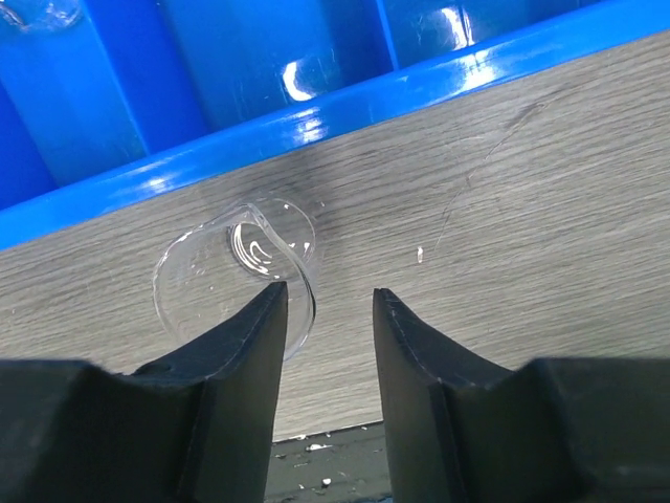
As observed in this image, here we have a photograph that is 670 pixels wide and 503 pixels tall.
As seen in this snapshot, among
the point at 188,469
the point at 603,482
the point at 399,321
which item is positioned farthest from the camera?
the point at 399,321

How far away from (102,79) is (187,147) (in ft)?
0.370

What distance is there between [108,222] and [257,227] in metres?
0.077

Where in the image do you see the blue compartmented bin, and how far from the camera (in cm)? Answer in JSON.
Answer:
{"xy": [314, 119], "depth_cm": 10.2}

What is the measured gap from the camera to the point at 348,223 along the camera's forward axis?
0.660 feet

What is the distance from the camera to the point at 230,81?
179 mm

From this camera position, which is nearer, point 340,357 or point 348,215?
point 348,215

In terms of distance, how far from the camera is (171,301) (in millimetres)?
221

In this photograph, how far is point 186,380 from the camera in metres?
0.066

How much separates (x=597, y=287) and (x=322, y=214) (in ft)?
0.470

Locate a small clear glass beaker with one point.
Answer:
(214,284)

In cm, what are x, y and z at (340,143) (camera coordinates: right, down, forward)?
(0.2, -5.0, 18.8)

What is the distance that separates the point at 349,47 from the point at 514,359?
17.8cm

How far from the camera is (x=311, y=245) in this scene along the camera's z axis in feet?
0.676

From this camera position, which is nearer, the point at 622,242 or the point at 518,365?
the point at 622,242

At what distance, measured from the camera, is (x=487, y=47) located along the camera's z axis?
9.6 cm

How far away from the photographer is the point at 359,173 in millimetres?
193

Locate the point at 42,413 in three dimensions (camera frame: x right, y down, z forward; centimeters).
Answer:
(-2.4, 1.3, 3.3)

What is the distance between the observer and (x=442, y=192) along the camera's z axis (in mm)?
193
